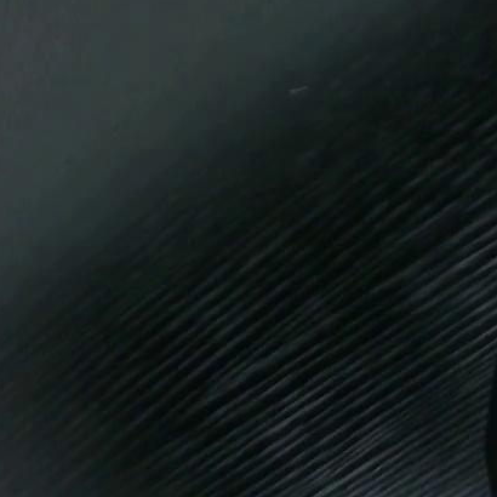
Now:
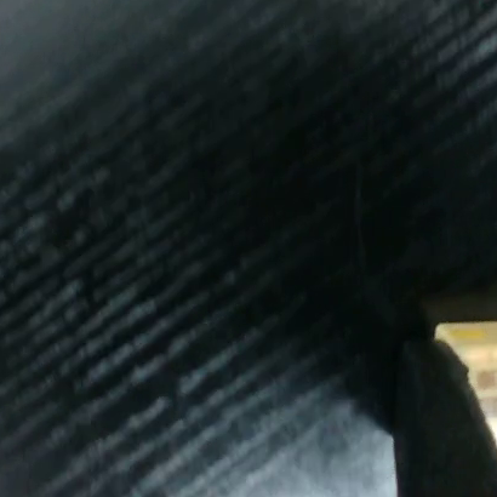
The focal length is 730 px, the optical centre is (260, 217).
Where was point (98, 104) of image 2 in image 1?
[412, 31]
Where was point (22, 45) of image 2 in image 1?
[379, 9]
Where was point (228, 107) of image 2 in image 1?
[473, 27]
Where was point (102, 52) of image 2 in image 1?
[414, 9]
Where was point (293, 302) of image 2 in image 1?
out of view
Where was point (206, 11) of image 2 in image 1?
out of view
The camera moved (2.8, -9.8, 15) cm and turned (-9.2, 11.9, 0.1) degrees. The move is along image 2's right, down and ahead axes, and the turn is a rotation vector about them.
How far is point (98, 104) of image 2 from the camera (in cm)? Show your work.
Same point in image 1: (412, 31)
Lens distortion: small
Corrected for the turn = (412, 31) rotated by (9.2, -11.9, -0.1) degrees = (262, -95)
Shift in y = -95 - 104 = -199 px
Pixels from centre = -95 - 217 = -312 px
Depth = (focal length * move down - pixels from centre * move ahead) / shift = (730 * (-9.8) - (-312) * 15) / (-199) = (-7154 - (-4680)) / (-199) = -2474 / (-199) = 12.4 cm
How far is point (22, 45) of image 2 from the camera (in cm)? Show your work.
Same point in image 1: (379, 9)
Lens distortion: small
Corrected for the turn = (379, 9) rotated by (9.2, -11.9, -0.1) degrees = (228, -122)
Shift in x = 228 - 22 = 206 px
Pixels from centre = 228 - 260 = -32 px
Depth = (focal length * move right - pixels from centre * move ahead) / shift = (730 * 2.8 - (-32) * 15) / 206 = (2044 - (-480)) / 206 = 2524 / 206 = 12.3 cm
